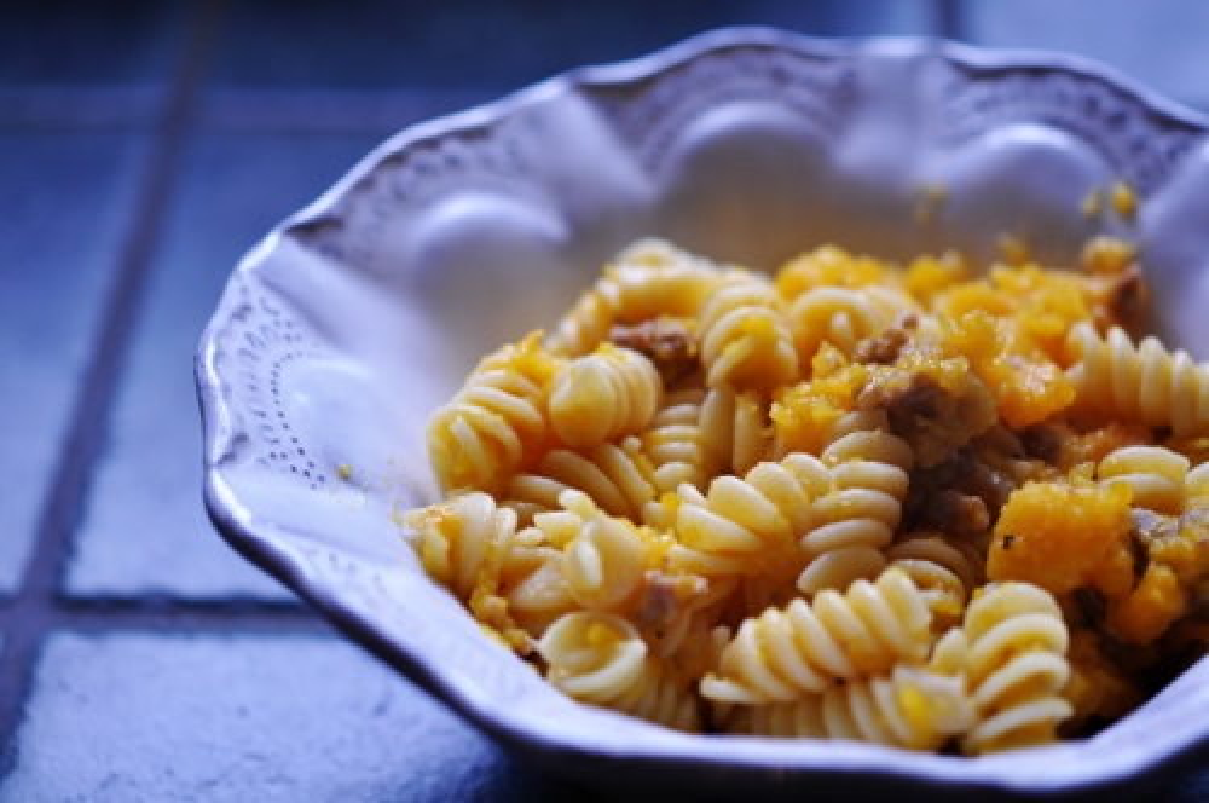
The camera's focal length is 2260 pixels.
1. what depth is the blue tile at [158, 373] at
433mm.
2. The spiral pasta noodle at [871, 709] — depth?
303mm.
